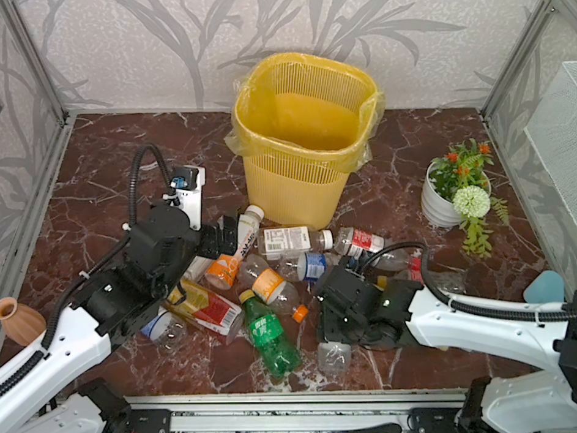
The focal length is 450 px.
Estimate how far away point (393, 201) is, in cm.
105.0
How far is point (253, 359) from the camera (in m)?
0.832
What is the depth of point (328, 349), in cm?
79.1
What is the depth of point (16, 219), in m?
1.066
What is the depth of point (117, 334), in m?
0.524
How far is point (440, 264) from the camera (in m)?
0.947
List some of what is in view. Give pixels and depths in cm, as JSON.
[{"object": "white pot artificial flowers", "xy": [457, 186], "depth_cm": 90.5}, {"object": "green soda bottle", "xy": [279, 354], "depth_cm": 83.5}]
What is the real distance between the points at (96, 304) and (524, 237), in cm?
90.5
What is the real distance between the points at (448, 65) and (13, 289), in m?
1.150
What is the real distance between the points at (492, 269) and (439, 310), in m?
0.469
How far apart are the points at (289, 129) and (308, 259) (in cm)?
31.1
